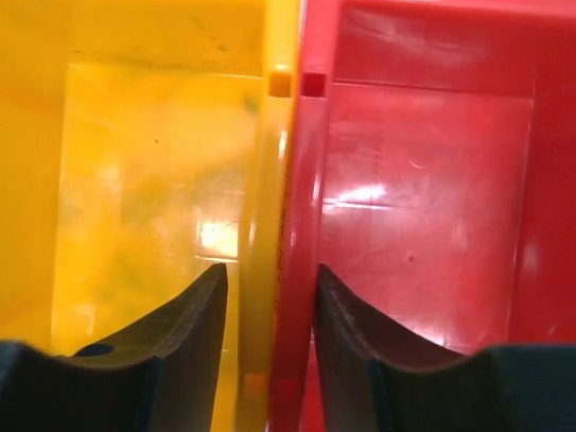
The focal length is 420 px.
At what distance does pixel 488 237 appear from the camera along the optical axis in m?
0.20

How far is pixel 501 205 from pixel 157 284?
16.9 cm

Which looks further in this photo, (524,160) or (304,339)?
(524,160)

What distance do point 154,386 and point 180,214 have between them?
145 mm

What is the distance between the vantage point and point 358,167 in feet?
0.65

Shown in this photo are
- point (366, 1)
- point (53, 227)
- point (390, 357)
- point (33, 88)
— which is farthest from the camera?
point (53, 227)

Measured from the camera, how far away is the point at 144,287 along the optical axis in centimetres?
19.9

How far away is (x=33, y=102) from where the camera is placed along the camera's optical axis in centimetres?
16.8

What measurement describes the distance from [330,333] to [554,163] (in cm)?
14.3

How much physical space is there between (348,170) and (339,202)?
16 mm

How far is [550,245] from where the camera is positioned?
0.600 feet

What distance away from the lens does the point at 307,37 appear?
122 mm

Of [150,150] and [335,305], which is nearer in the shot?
[335,305]

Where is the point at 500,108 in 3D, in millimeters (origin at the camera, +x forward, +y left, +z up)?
(198, -99, 50)

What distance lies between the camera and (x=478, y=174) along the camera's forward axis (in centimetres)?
19.9

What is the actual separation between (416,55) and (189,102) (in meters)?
0.10

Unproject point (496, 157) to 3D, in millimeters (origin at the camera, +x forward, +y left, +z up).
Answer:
(199, -98, 27)

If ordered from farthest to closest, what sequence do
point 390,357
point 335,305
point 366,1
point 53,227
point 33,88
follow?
point 53,227
point 33,88
point 366,1
point 335,305
point 390,357

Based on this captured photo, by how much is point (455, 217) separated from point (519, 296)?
0.156ft

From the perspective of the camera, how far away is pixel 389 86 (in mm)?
196

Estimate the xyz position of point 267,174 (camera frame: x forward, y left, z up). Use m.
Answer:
(0.121, 0.006, 0.012)

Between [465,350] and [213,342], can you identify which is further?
[465,350]

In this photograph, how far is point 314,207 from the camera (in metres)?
0.12
